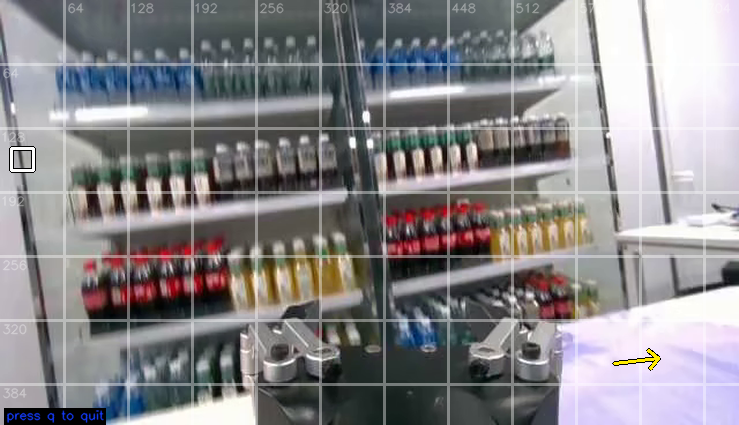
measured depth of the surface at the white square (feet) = 3.5
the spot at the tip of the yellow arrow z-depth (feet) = 1.3
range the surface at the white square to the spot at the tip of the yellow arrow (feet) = 4.8
